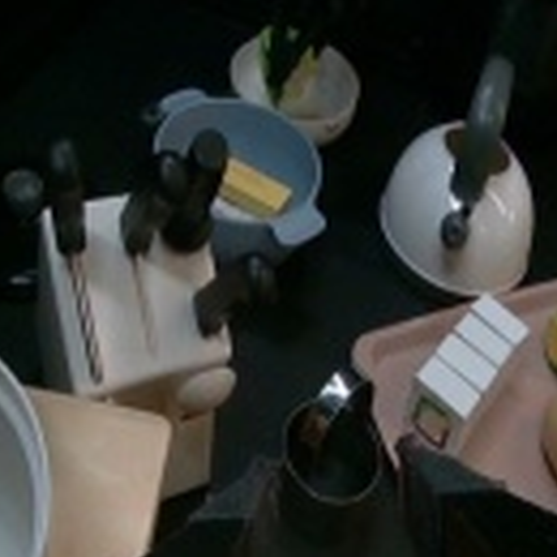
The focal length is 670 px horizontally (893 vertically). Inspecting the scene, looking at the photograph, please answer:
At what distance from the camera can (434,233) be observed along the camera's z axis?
1.764 feet

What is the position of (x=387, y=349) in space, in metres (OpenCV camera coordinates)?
(0.082, 0.040, 0.500)

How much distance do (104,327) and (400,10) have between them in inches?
23.19

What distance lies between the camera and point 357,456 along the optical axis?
41.7cm

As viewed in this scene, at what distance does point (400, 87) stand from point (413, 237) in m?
0.232

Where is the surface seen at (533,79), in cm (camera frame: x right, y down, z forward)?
(25.0, -14.6, 66.0)

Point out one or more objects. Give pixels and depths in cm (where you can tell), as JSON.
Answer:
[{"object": "pink tray", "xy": [520, 404], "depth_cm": 48.3}, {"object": "pan", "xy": [276, 229]}]

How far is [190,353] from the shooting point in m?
0.331

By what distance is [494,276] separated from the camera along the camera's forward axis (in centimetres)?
54.2

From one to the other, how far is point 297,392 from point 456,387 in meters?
0.112

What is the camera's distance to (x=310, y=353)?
1.630 ft

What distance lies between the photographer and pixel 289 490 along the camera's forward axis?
0.394 metres

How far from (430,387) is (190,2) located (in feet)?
1.642

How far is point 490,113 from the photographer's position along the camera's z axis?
0.504 m

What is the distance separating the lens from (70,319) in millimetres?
323
